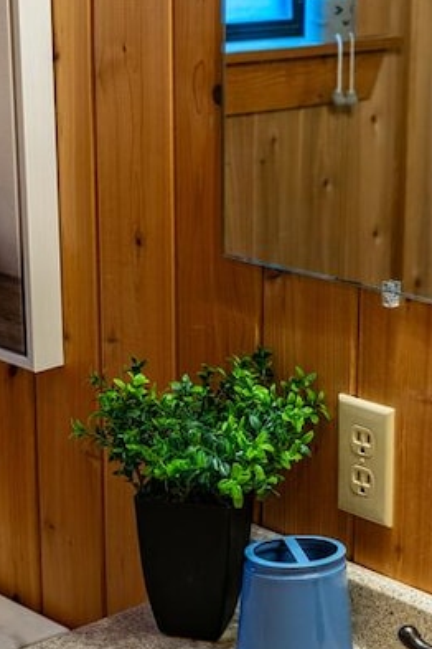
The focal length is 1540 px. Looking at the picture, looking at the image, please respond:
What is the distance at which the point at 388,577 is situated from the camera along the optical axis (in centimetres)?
138

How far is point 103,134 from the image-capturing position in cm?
154

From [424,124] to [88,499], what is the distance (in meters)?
0.62

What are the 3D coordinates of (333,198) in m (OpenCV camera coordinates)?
(0.10, -0.11, 1.34)

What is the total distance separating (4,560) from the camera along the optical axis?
1.80 m

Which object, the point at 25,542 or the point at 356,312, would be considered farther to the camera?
the point at 25,542

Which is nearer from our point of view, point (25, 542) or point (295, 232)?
point (295, 232)

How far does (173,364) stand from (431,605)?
1.22 ft

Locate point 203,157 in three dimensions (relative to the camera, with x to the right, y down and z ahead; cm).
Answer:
(-1, -16, 145)

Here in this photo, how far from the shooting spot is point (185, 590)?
1.39 m

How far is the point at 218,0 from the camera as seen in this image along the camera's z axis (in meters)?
1.41

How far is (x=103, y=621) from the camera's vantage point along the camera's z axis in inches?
57.1

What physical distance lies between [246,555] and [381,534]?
13cm

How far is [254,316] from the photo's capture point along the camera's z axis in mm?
1448

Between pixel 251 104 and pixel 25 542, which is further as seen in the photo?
pixel 25 542

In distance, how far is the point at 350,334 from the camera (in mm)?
1360

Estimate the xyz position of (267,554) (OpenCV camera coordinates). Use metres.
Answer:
(0.05, 0.20, 1.36)

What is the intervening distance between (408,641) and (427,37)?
487 millimetres

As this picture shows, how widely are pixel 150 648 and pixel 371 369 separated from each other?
33 cm

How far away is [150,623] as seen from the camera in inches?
56.9

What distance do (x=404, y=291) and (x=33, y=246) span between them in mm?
465
